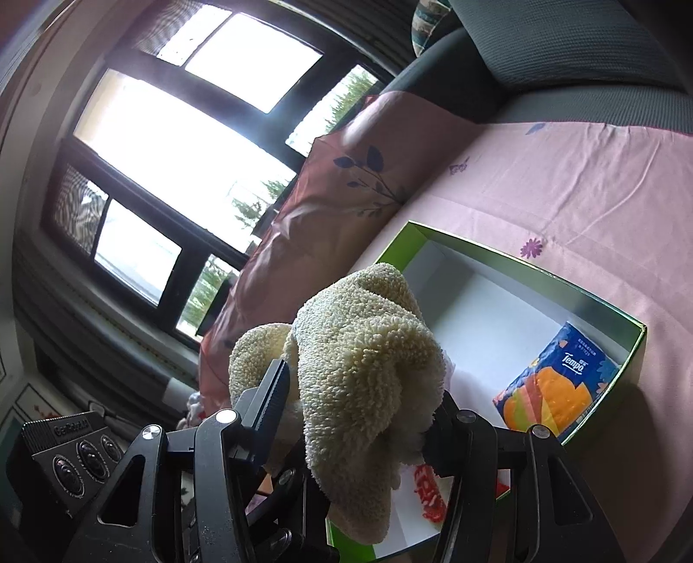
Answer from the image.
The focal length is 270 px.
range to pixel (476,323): 22.6 cm
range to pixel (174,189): 112.4 cm
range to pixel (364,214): 56.9 cm
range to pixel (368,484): 7.4 cm
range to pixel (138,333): 125.1 cm
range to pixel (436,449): 7.2 cm
